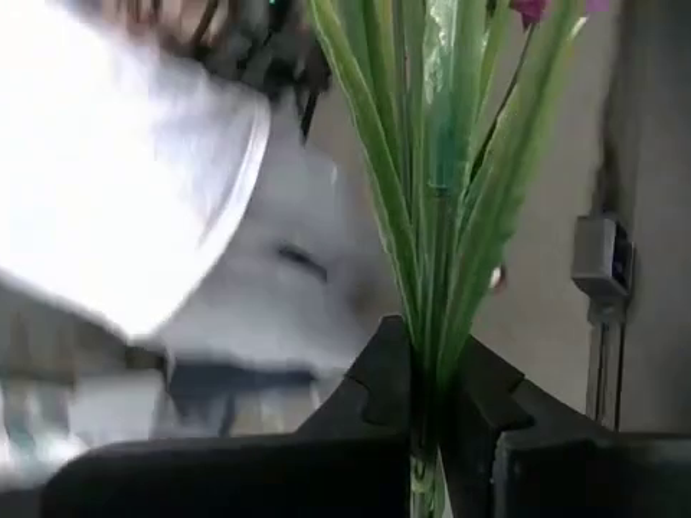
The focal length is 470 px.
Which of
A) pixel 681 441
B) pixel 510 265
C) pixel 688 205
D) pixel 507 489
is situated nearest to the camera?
pixel 681 441

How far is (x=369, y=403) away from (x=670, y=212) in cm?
33.2

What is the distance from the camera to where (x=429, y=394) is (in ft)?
0.288

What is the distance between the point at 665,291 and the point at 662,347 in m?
0.038

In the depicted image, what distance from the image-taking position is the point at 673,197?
30.7cm

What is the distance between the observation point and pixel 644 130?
0.334 meters

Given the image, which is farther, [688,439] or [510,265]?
[510,265]

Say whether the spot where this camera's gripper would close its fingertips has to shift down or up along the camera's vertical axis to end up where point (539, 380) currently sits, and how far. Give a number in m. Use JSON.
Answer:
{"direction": "down", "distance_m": 0.071}

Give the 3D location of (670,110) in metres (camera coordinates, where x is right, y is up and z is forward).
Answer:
(0.243, 0.112, 0.325)

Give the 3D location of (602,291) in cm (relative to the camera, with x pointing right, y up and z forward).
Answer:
(17.3, -2.2, 29.9)

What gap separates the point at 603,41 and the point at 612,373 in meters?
0.280

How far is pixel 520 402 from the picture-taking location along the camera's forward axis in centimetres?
6.5

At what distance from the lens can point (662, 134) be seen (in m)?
0.324

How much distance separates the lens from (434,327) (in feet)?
0.281

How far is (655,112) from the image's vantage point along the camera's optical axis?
332 mm

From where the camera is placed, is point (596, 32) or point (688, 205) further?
point (596, 32)

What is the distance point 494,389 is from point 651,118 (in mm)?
361

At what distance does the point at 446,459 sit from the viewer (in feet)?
0.273

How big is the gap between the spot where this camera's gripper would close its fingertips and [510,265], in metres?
0.288

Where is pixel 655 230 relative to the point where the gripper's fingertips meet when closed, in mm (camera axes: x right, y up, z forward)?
(198, 38, 200)

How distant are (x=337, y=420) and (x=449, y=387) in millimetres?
26

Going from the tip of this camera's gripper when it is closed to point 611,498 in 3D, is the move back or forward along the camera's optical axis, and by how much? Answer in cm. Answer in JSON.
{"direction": "back", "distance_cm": 7.3}

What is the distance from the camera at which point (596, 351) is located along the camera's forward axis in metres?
0.311

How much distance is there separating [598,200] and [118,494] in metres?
0.375

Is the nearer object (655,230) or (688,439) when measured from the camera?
(688,439)

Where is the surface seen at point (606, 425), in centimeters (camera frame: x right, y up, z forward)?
(17.4, -11.1, 29.4)

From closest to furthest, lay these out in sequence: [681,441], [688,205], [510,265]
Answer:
[681,441] → [688,205] → [510,265]
